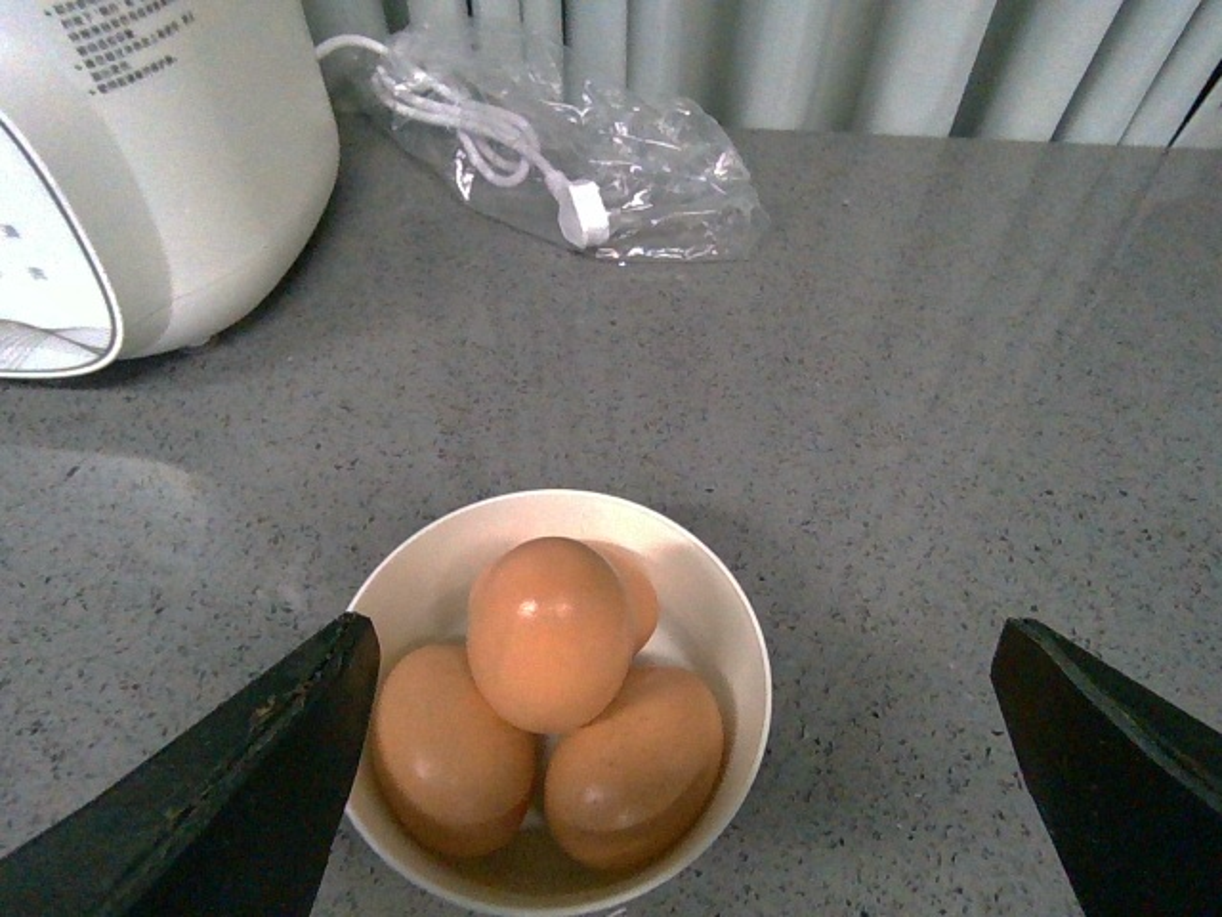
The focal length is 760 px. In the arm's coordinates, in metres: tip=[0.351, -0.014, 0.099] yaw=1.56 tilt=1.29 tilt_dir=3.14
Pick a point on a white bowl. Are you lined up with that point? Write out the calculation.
White bowl: at (413, 600)
Going straight down, the gripper lands at: (649, 867)
Gap right in the image ≈ -0.068 m
Gap up in the image ≈ 0.073 m
Image right, in the arm's axes = (cos(yaw), sin(yaw)) = (cos(1.56), sin(1.56)) = (0.011, 1.000)
Image up, in the arm's axes = (-sin(yaw), cos(yaw)) = (-1.000, 0.011)
Move = gap right × image right + gap up × image up = -0.068 × (0.011, 1.000) + 0.073 × (-1.000, 0.011) = (-0.074, -0.067) m
Goal = tip + move = (0.351, -0.014) + (-0.074, -0.067) = (0.277, -0.081) m
Distance to move = √((-0.074)² + (-0.067)²) = 0.100 m
Lined up (within 0.02 m)? 0.100 ≥ 0.02, so no
